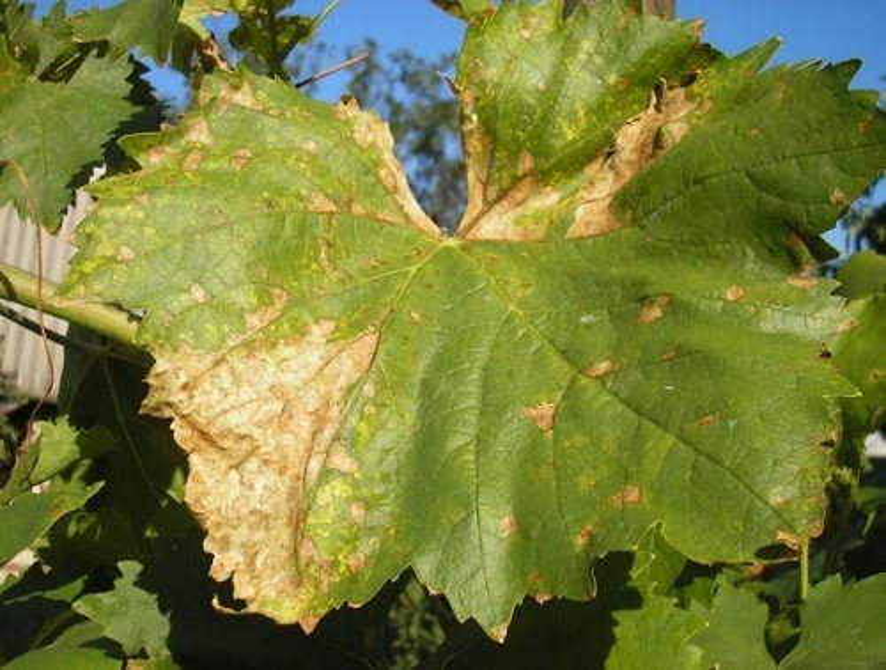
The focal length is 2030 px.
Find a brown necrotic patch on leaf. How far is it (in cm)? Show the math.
Position in the image: (261, 452)
Endpoints: (257, 339), (264, 612)
Apparent size = sqrt((264 - 257)^2 + (612 - 339)^2) = 273 px
Physical size: about 5.3 cm
Distance = focal length * physical size / apparent size = 2030 * 5.3 / 273 = 39.4 cm
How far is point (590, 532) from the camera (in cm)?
37.9
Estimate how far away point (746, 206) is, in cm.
41.6
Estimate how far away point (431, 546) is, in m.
0.388
